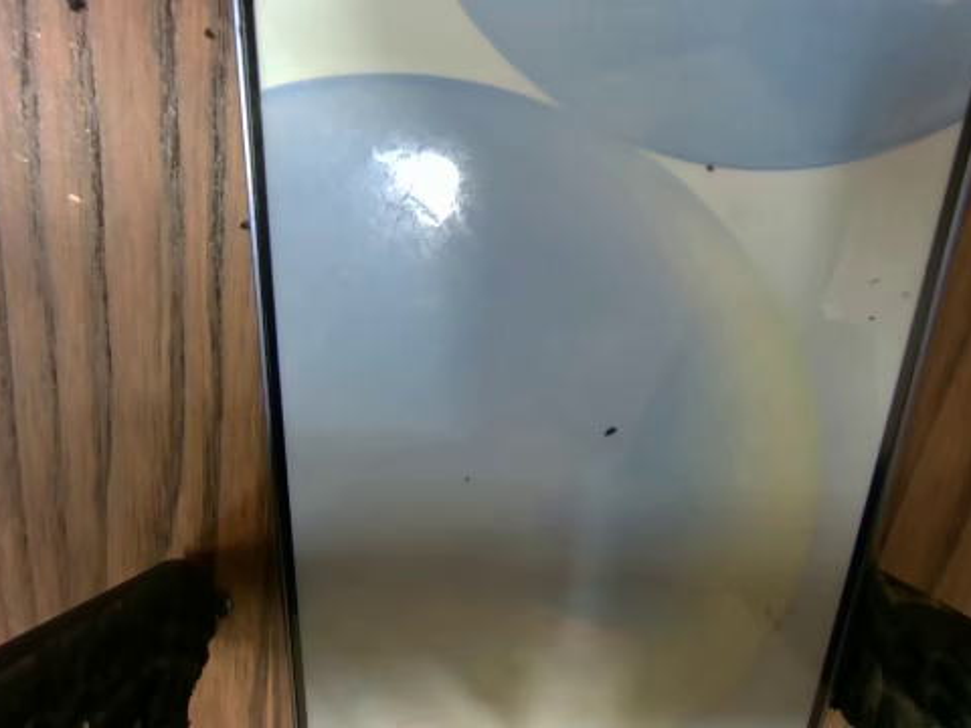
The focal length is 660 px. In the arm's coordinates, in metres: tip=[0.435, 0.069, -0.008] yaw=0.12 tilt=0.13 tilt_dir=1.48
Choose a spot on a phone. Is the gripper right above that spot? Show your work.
Phone: pixel (603, 201)
Spot straight below the gripper: (521, 597)
Offset right in the picture ~ 0.010 m
Offset up in the picture ~ 0.056 m
Picture right, in the arm's axes = (cos(yaw), sin(yaw)) = (cos(0.12), sin(0.12)) = (0.993, 0.120)
Picture up, in the arm's axes = (-sin(yaw), cos(yaw)) = (-0.120, 0.993)
Move = offset right * picture right + offset up * picture up = 0.010 * (0.993, 0.120) + 0.056 * (-0.120, 0.993) = (0.003, 0.057) m
Target = tip + move = (0.435, 0.069) + (0.003, 0.057) = (0.438, 0.126) m
Distance to move = sqrt(0.003**2 + 0.057**2) = 0.057 m
Lined up (within 0.02 m)? 0.057 >= 0.02, so no
